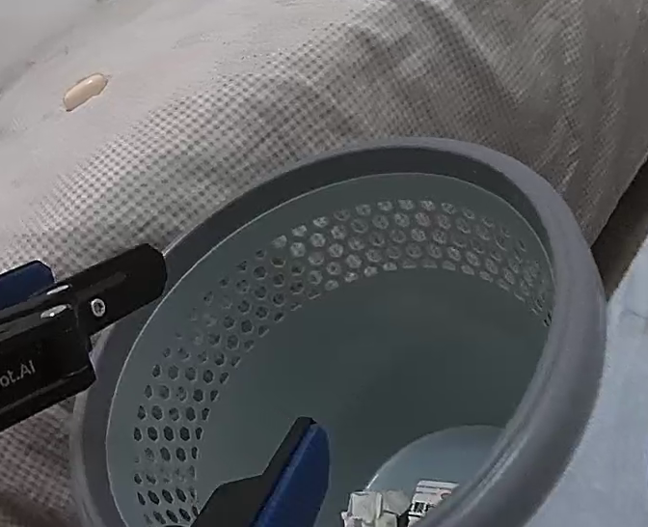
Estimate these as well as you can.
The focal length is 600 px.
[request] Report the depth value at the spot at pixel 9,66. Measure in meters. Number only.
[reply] 1.45
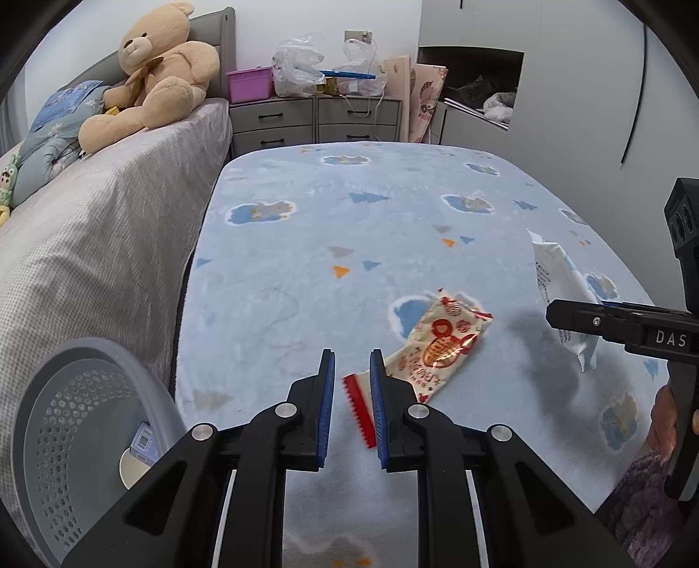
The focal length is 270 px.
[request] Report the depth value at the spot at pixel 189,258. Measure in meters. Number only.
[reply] 0.71
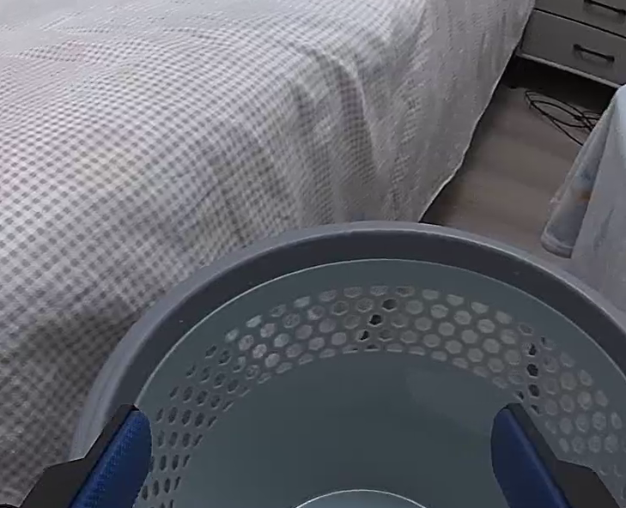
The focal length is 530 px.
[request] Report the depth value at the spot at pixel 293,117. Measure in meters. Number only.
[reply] 0.36
